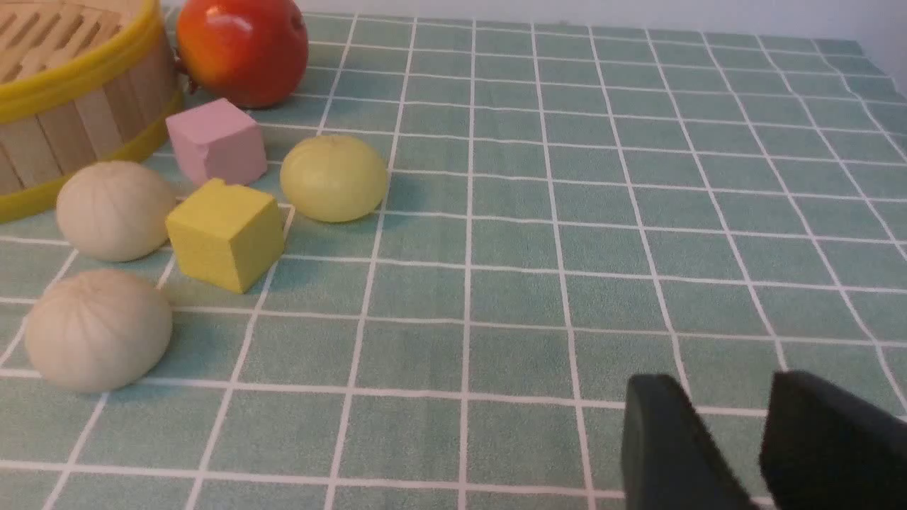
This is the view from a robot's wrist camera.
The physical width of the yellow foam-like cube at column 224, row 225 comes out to 5.4 cm.
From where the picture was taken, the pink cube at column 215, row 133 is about 33.7 cm away.
